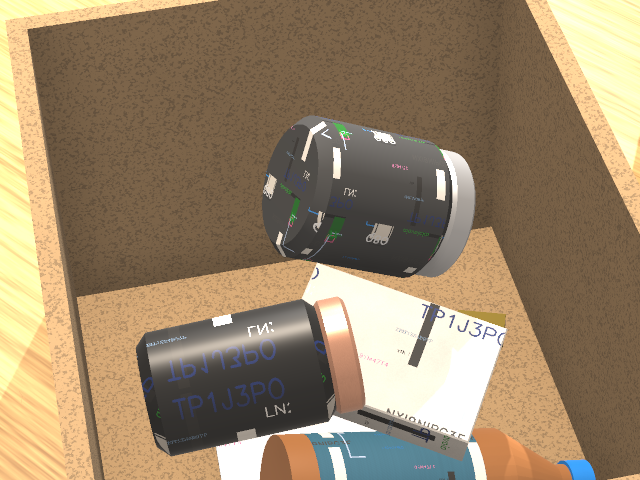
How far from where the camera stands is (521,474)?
953 mm

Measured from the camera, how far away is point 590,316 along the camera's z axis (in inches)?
38.65

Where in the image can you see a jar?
[367,199]

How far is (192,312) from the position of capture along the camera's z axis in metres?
1.14

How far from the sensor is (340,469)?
924 millimetres

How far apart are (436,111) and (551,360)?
0.554ft

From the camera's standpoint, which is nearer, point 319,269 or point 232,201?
point 319,269

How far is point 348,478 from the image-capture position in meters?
0.92

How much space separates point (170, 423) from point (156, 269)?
0.29 meters

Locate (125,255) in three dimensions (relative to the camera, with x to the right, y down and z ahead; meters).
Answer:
(-0.124, 0.010, 1.136)

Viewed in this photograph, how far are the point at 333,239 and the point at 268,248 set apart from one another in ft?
0.69

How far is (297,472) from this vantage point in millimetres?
917

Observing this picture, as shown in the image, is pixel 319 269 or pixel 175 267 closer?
pixel 319 269

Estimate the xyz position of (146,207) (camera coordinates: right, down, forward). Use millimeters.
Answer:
(-108, -20, 1112)

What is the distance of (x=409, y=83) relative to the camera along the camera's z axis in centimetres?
108.7

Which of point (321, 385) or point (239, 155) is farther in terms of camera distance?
point (239, 155)

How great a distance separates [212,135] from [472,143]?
16.9 cm

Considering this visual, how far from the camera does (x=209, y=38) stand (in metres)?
1.03
